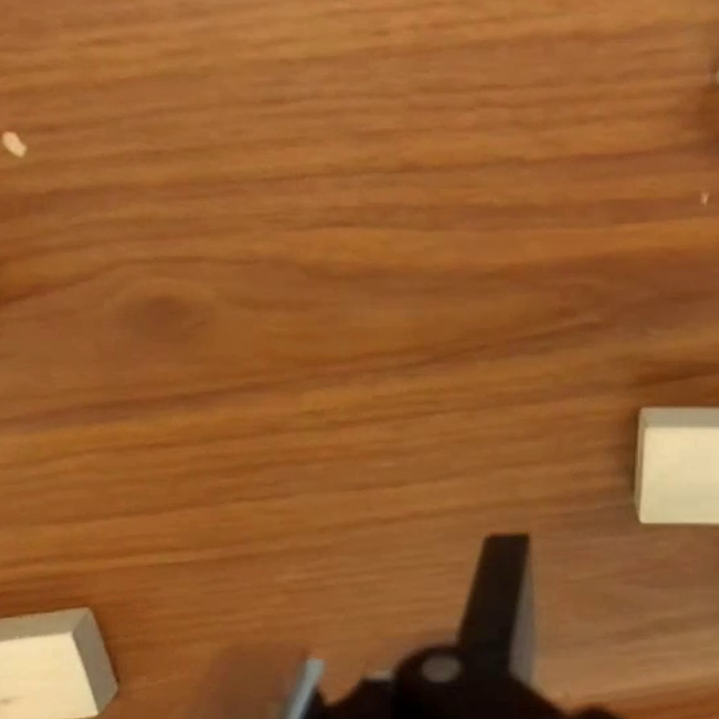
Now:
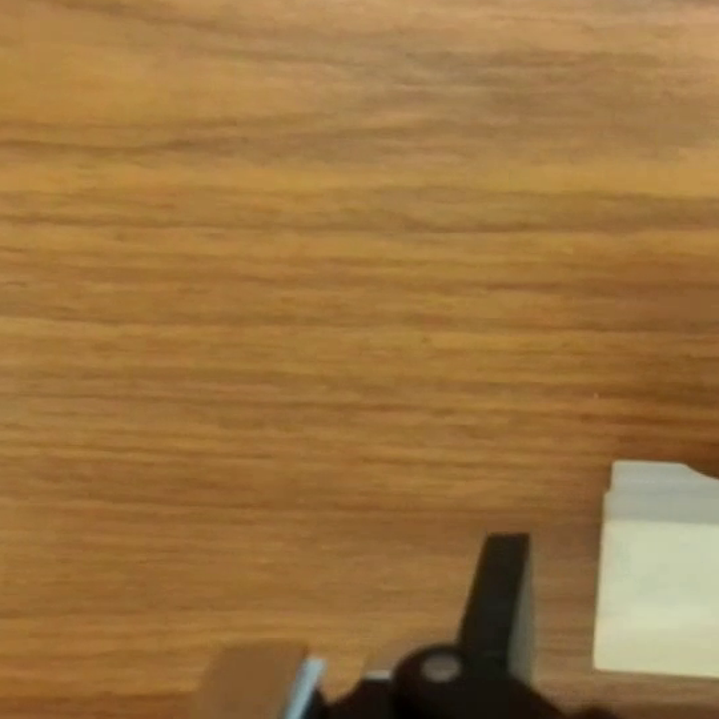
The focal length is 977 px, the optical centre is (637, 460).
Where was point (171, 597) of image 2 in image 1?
hidden
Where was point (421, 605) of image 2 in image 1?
[634, 636]
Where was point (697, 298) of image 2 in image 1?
out of view
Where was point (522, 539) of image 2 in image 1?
on the gripper
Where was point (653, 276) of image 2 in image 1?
out of view
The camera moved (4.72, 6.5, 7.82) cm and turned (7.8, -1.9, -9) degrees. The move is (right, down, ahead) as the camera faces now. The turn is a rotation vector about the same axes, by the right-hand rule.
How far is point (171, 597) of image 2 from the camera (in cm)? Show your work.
Match in image 1: hidden, so can't triangulate
Estimated depth ≈ 22.5 cm
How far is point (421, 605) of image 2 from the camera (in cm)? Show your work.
Match in image 1: (634, 636)
Lens distortion: small
With the camera's turn undone = (634, 636) rotated by (-7.8, 1.9, 9) degrees = (628, 777)
Disparity in x = 628 - 421 = 207 px
Pixels from centre = 628 - 637 = -9 px
Depth = (focal length × move right - pixels from centre × move ahead) / disparity = (977 × 4.72 - (-9) × 7.82) / 207 = (4611.44 - (-70.38)) / 207 = 4681.82 / 207 = 22.6 cm
